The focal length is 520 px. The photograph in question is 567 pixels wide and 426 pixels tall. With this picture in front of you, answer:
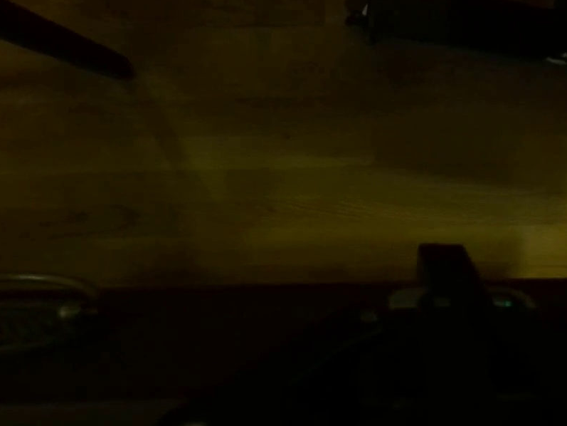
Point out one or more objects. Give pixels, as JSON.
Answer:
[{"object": "metal handle", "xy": [36, 281]}]

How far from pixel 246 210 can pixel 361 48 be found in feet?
1.073

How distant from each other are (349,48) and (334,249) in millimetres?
335

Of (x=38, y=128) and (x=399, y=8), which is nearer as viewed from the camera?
(x=399, y=8)

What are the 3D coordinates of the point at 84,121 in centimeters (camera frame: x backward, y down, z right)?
(-88.8, -14.7, -31.6)

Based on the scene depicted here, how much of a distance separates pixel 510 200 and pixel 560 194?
8.7cm

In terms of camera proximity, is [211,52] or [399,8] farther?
[211,52]

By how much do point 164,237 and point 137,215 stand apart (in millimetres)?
57

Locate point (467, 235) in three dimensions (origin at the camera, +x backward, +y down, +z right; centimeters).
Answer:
(-87.5, 3.9, 32.0)

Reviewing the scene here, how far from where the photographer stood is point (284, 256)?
2.997 ft

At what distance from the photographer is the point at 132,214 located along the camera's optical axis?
918 mm

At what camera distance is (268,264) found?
3.015ft

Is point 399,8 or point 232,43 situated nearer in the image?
point 399,8

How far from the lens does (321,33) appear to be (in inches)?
32.31

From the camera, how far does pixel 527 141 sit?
0.824 m

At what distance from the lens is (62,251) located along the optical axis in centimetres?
94.3

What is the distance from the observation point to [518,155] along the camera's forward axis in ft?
2.729

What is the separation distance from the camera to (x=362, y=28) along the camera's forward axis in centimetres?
80.7
